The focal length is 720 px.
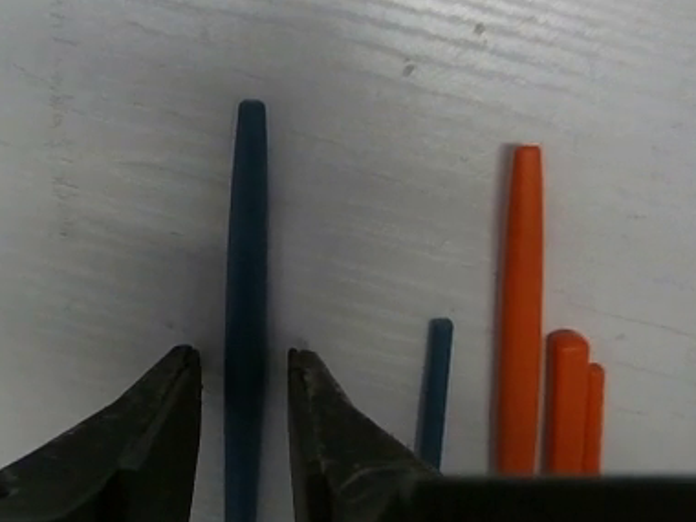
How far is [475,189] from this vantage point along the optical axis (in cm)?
14.2

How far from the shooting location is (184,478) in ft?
0.427

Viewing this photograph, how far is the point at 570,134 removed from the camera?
0.460ft

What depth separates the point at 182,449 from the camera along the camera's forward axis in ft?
0.416

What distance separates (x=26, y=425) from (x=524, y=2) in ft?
0.433

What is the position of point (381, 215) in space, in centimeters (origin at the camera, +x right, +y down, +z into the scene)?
(0.6, -0.9, 14.2)

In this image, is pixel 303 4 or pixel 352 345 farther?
pixel 352 345

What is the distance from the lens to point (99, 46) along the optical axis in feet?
0.421

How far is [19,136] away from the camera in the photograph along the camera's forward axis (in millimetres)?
132

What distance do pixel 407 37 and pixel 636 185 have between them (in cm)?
5.3

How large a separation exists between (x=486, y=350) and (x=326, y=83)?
6.3 centimetres

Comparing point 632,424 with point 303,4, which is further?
point 632,424

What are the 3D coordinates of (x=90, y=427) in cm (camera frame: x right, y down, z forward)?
(-3.5, 2.3, 9.5)

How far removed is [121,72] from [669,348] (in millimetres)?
123

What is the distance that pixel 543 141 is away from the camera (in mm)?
140

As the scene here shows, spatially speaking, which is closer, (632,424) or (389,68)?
(389,68)

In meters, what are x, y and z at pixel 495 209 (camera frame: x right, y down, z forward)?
(0.028, -0.010, 0.143)

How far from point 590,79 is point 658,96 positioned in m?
0.013

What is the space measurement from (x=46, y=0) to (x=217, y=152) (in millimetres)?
41

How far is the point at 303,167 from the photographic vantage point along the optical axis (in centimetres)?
13.8

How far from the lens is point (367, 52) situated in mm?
133
